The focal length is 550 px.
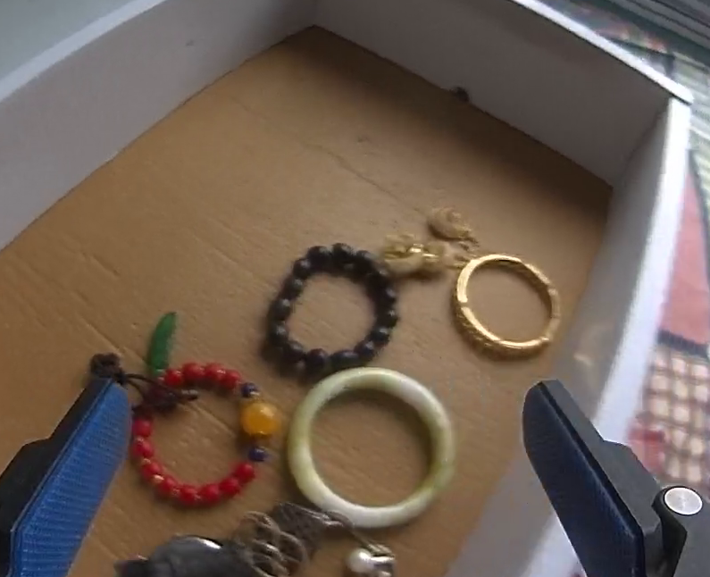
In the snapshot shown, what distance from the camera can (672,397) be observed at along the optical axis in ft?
1.014

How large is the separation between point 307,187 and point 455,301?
0.117m

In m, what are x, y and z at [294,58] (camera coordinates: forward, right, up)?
(0.410, -0.047, 0.182)

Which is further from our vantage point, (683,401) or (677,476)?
(683,401)

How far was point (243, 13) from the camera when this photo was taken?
0.353m

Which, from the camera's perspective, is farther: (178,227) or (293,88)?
(293,88)

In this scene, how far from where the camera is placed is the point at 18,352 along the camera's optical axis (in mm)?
252

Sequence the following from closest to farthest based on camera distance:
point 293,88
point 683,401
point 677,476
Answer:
1. point 677,476
2. point 683,401
3. point 293,88

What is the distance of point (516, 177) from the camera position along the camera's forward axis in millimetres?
381

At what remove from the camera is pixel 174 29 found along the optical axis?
0.304 metres

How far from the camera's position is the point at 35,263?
0.280m

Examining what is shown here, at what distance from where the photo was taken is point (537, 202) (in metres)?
0.371

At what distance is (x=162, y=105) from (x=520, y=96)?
0.259m

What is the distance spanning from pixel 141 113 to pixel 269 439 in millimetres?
221

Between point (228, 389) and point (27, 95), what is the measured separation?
0.186 metres

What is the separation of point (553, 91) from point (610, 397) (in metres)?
0.257

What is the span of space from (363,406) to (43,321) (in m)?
0.176

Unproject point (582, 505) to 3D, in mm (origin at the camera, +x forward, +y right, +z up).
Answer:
(86, 40, -39)

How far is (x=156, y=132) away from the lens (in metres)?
0.346

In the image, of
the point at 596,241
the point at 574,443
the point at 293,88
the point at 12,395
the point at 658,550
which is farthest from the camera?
the point at 293,88

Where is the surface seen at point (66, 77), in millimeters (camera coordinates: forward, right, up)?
(254, -156, 112)

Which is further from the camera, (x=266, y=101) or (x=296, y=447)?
(x=266, y=101)

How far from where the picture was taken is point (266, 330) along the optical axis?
0.287 metres
